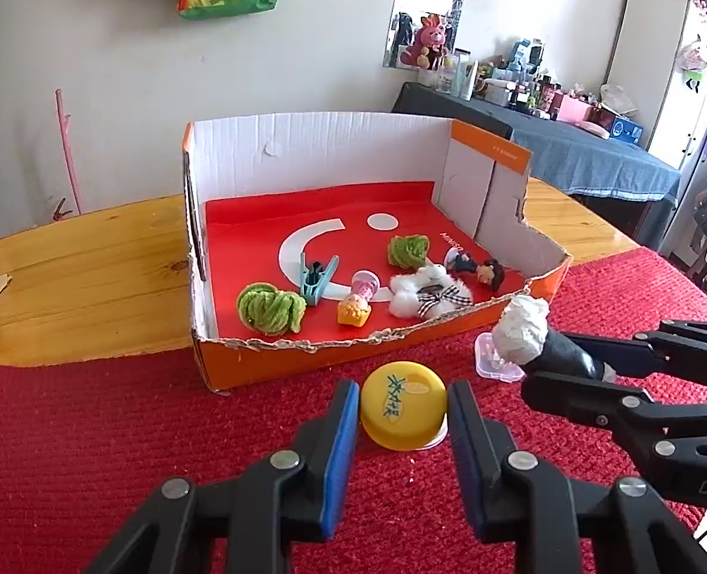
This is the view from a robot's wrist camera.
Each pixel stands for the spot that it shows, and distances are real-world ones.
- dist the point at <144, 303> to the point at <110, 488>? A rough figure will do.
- approximately 157 millimetres
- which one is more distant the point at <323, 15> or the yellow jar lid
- the point at <323, 15>
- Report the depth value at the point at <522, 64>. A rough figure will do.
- approximately 1252 millimetres
